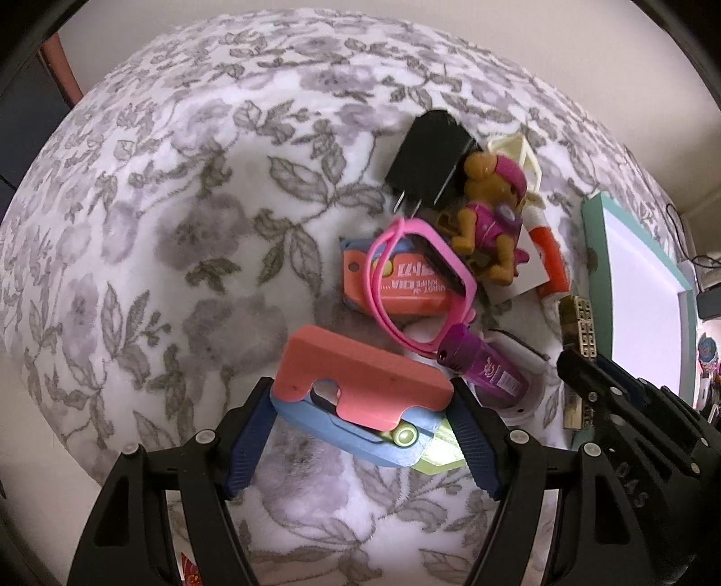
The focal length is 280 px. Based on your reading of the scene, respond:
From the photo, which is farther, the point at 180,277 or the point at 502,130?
the point at 502,130

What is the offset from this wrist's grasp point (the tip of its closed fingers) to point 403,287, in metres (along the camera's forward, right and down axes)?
(0.005, 0.022, -0.046)

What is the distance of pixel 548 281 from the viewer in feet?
0.47

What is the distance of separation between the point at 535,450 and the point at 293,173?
0.643 ft

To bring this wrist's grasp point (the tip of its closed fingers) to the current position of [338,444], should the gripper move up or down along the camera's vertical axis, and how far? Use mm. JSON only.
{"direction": "down", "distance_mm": 18}

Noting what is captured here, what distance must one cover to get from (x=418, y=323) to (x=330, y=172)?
0.376 feet

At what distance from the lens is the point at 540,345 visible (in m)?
0.16

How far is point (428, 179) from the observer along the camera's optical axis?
5.66 inches

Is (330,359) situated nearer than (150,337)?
Yes

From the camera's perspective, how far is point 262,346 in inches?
5.63

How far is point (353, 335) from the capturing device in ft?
0.49

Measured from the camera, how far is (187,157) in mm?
165

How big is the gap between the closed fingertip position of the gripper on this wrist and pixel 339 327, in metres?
0.03

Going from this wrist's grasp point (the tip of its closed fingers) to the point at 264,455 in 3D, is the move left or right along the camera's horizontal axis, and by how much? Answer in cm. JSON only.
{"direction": "left", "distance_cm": 5.1}

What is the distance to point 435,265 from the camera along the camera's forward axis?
12.6cm

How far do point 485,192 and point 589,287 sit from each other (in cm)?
14.0

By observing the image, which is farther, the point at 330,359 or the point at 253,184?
the point at 253,184

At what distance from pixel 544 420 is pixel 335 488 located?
0.14 m

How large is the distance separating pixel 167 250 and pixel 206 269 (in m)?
0.04

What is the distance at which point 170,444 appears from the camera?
124 millimetres

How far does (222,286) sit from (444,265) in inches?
4.80

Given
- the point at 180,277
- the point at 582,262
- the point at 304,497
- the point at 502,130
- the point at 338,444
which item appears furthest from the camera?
the point at 502,130

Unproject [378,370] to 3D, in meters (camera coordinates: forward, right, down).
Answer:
(0.100, 0.007, 0.022)

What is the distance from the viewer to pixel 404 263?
0.14 meters

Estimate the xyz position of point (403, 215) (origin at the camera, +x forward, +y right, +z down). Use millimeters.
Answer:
(168, 28, -60)

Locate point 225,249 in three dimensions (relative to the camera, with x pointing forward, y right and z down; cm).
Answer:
(15.3, -8.2, -3.7)

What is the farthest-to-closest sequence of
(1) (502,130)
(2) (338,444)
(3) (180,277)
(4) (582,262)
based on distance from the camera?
1. (1) (502,130)
2. (4) (582,262)
3. (3) (180,277)
4. (2) (338,444)
